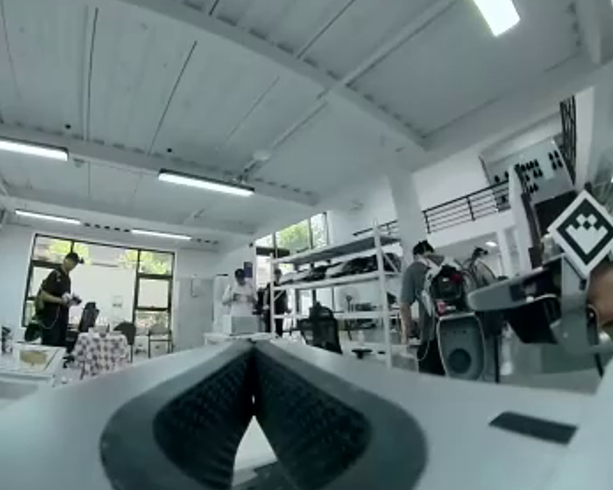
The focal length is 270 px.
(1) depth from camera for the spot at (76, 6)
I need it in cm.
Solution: 91.2 centimeters
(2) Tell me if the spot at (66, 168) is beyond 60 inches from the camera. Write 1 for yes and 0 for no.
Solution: 1
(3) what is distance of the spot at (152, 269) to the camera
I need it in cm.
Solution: 489.1 centimeters
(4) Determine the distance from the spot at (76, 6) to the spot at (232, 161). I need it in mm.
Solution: 2465 millimeters
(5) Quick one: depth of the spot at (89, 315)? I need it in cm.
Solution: 416.9 centimeters
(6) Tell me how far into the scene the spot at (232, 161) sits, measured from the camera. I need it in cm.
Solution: 327.5 centimeters
